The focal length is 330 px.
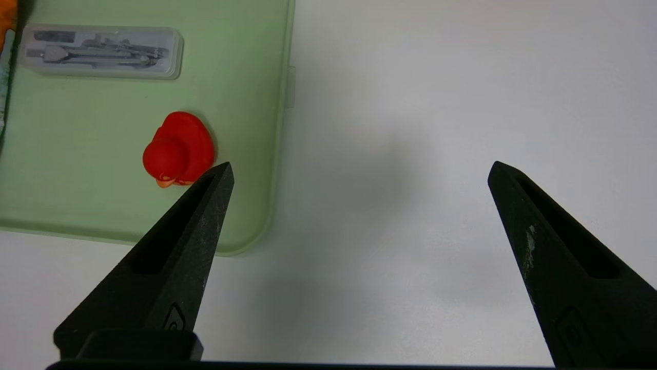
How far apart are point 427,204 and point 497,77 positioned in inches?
3.86

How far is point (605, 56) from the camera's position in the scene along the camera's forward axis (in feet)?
0.710

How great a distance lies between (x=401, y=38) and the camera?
234mm

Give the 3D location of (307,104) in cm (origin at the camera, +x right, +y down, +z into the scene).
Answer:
(-1.7, -5.9, 23.9)

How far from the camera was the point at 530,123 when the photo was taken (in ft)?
0.719

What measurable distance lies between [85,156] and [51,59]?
0.078m

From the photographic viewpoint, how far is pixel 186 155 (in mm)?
219

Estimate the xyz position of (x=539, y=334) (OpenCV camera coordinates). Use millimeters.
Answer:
(132, 94, 210)

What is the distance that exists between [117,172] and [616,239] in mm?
350

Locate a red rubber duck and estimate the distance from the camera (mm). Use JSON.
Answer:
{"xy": [178, 149], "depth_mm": 214}

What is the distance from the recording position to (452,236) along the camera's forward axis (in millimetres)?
220

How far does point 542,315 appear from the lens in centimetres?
8.4

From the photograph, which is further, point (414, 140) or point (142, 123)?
point (142, 123)

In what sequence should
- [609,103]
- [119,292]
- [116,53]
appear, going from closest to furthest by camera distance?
1. [119,292]
2. [609,103]
3. [116,53]

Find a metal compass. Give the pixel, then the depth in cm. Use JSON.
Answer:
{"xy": [99, 52], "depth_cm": 25.1}

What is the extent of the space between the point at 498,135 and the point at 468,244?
0.247ft

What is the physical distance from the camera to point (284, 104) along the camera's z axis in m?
0.239

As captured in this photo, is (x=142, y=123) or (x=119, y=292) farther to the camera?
(x=142, y=123)

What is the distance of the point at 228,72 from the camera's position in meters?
0.247
